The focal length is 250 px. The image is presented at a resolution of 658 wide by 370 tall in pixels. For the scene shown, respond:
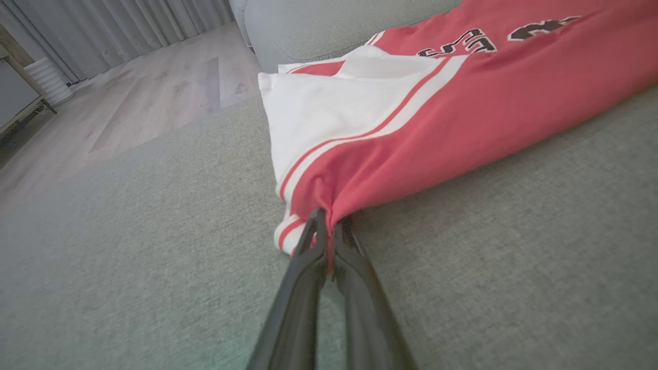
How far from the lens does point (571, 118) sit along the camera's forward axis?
123mm

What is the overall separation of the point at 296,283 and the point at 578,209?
116mm

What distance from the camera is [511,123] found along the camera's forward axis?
4.78 inches

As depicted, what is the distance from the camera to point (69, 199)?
21.5cm

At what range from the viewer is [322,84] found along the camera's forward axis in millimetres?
176

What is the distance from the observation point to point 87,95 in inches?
82.91

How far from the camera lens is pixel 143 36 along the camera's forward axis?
8.670 feet

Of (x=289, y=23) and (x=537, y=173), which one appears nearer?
(x=537, y=173)

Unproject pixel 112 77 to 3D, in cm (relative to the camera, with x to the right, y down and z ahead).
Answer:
(-212.4, -116.5, 236.0)

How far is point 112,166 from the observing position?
0.789ft

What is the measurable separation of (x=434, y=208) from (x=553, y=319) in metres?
0.06

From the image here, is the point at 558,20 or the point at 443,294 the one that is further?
the point at 558,20

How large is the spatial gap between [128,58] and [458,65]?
147.95 inches

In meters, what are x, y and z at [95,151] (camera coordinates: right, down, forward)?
(-1.157, -0.219, 1.200)

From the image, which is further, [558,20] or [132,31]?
[132,31]

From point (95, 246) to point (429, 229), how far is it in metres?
0.20

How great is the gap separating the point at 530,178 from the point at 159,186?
0.743 ft

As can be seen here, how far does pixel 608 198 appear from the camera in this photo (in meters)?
0.10

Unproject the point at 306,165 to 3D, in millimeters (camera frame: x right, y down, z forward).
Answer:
(-11, -14, 119)

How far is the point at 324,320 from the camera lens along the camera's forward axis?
0.09 metres

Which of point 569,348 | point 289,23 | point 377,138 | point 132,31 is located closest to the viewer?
point 569,348

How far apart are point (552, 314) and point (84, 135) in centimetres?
204.1

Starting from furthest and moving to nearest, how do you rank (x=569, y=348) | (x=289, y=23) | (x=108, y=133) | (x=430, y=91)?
(x=108, y=133) > (x=289, y=23) > (x=430, y=91) > (x=569, y=348)
